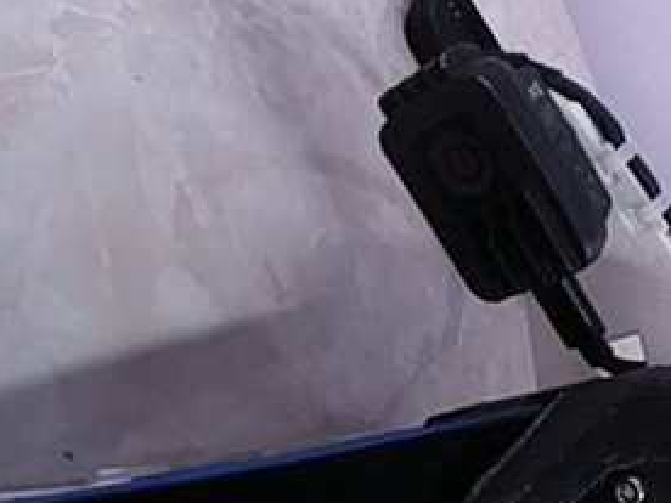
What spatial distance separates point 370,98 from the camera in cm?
27.8

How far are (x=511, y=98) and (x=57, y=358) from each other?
10.3 centimetres

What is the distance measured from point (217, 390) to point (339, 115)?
0.364 ft

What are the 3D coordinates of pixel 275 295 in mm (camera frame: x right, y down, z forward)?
(-14, 10, 199)

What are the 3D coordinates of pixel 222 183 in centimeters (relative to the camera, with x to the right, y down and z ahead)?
(-2.5, -1.6, 19.4)

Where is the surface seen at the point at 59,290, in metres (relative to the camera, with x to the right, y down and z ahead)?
(-0.048, 0.006, 0.143)

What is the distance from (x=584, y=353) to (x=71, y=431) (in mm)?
120

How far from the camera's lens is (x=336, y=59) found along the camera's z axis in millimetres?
267

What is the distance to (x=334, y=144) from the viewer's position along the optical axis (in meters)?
0.246

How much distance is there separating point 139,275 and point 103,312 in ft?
0.043

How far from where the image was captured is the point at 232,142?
20.3 cm

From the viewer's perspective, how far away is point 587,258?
175mm

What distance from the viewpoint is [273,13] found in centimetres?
24.2

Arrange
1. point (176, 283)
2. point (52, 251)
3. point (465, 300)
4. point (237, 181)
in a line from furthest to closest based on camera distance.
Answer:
point (465, 300)
point (237, 181)
point (176, 283)
point (52, 251)

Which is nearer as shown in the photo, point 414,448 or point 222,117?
point 414,448

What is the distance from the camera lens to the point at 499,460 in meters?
0.158

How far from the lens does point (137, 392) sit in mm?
152

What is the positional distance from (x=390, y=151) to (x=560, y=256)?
45 millimetres

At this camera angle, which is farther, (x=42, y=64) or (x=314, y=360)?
(x=314, y=360)

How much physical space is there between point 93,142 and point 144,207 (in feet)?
0.056

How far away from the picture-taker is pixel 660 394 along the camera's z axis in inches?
6.45

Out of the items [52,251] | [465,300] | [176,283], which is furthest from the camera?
[465,300]

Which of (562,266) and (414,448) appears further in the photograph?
(562,266)
